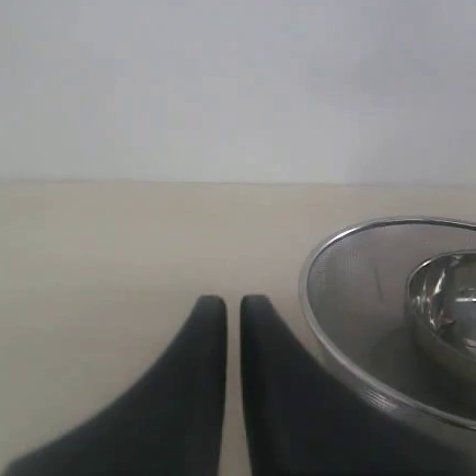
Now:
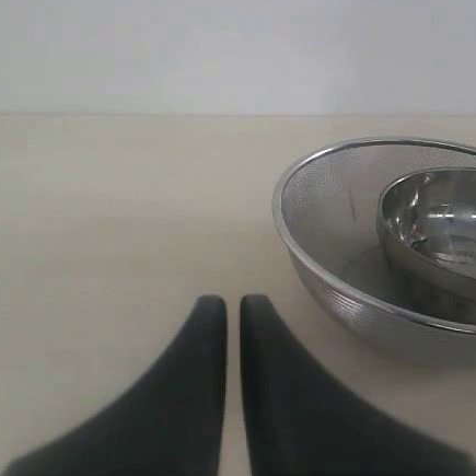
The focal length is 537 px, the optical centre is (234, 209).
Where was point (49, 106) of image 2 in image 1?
[87, 176]
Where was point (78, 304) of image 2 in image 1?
[107, 382]
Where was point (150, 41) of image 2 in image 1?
[184, 117]
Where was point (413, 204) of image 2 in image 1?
[440, 287]
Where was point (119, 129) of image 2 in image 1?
[152, 200]
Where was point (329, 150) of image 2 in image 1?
[356, 229]
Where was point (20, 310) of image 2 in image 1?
[51, 386]
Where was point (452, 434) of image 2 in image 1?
out of view
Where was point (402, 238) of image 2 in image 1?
[430, 321]
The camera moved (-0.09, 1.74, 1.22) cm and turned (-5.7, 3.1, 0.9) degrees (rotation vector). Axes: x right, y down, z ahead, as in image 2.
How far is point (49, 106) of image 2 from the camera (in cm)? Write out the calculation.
Match in image 1: (87, 176)
Lens distortion: small
Corrected for the turn = (87, 176) rotated by (5.7, -3.1, -0.9) degrees = (52, 123)
Parallax in y = 123 - 106 = 17 px
Pixels from centre = 123 - 209 = -86 px
Depth = (focal length * move down - pixels from centre * move ahead) / parallax = (537 * 1.74 - (-86) * 1.22) / 17 = (934.38 - (-104.92)) / 17 = 1039.3 / 17 = 61.1 cm
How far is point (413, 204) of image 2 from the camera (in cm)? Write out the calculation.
Match in image 1: (440, 287)
Lens distortion: small
Corrected for the turn = (440, 287) rotated by (5.7, -3.1, -0.9) degrees = (406, 229)
Parallax in y = 229 - 204 = 25 px
Pixels from centre = 229 - 209 = 20 px
Depth = (focal length * move down - pixels from centre * move ahead) / parallax = (537 * 1.74 - 20 * 1.22) / 25 = (934.38 - 24.4) / 25 = 909.98 / 25 = 36.4 cm
